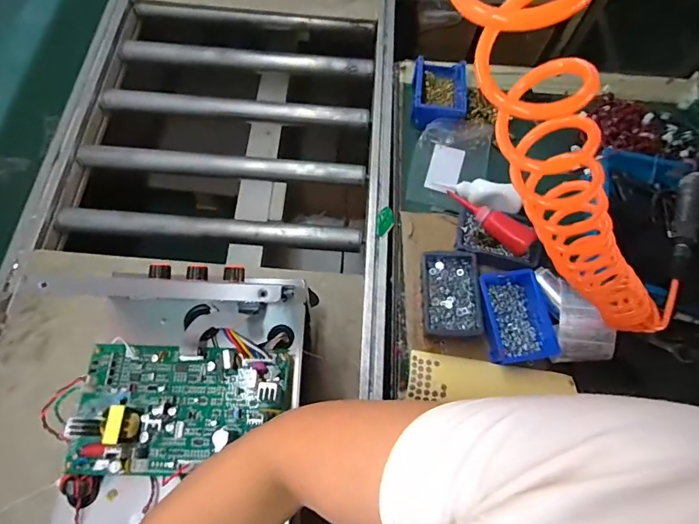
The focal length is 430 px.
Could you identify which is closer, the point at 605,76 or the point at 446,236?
the point at 446,236

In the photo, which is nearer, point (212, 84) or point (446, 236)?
point (446, 236)

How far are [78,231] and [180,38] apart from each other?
94.2 cm

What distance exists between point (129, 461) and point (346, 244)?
520mm

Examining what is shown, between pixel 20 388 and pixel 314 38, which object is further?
pixel 314 38

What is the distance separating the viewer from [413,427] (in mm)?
243

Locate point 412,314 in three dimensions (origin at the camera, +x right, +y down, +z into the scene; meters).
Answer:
(0.110, 0.092, 0.739)

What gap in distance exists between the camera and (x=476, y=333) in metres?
0.693

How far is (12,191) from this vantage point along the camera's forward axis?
0.814 m

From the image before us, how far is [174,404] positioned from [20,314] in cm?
49.5

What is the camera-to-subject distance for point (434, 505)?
0.686ft

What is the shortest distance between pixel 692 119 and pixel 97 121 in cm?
128.5

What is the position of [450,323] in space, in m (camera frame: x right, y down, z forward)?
(0.167, 0.102, 0.703)

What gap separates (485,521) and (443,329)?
0.536 m

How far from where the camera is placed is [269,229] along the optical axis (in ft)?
2.682

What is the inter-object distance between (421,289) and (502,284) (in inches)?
5.66

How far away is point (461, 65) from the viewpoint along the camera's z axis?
2.901 ft

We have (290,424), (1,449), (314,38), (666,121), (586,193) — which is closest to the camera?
(290,424)

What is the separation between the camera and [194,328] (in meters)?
0.466

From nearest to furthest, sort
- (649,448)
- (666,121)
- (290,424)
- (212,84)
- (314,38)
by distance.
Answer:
1. (649,448)
2. (290,424)
3. (666,121)
4. (314,38)
5. (212,84)

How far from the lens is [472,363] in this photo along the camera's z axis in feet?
2.332

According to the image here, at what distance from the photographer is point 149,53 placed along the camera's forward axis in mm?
975

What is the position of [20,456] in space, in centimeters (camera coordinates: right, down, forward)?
(-51.0, 30.2, 65.9)
